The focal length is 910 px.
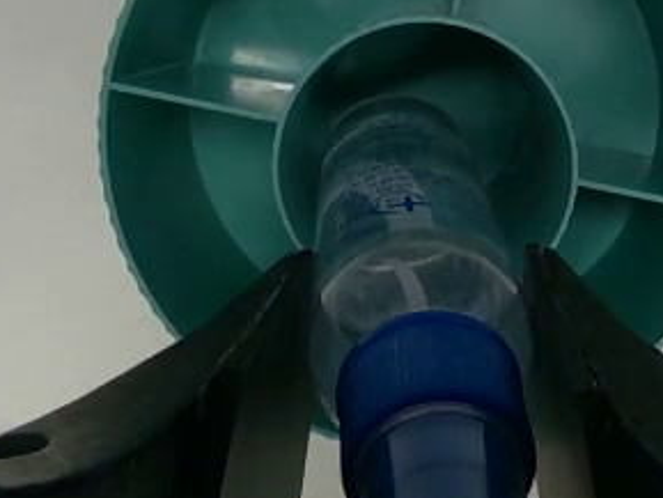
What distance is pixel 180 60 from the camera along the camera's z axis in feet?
0.779

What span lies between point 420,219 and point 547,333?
0.031 metres

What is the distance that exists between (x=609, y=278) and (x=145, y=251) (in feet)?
0.380

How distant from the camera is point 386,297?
0.124 m

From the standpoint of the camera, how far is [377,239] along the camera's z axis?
0.437 feet

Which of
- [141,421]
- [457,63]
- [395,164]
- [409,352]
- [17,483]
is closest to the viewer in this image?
[17,483]

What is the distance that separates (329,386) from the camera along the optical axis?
127 millimetres

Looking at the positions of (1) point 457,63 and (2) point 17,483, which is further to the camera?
(1) point 457,63

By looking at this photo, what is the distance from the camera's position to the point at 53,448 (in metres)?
0.078

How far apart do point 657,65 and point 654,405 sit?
0.512 ft

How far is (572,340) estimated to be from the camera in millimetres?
101

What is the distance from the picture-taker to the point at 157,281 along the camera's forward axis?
0.222m

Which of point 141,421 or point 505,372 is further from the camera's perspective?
point 505,372

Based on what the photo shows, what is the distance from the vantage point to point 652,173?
21.2cm

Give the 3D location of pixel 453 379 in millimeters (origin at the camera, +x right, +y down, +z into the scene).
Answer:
(15, 16, 111)

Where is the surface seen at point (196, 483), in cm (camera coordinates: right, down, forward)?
(-1.1, 1.9, 8.1)

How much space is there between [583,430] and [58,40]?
25.9 cm

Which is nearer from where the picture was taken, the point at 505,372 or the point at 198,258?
the point at 505,372

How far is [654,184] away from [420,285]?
106 millimetres

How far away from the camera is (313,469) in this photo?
0.333 metres

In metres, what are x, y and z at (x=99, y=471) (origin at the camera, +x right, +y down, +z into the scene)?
(-0.016, 0.015, 0.068)

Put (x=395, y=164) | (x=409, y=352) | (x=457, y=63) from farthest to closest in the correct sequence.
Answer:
(x=457, y=63)
(x=395, y=164)
(x=409, y=352)

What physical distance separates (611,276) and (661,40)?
0.062 meters
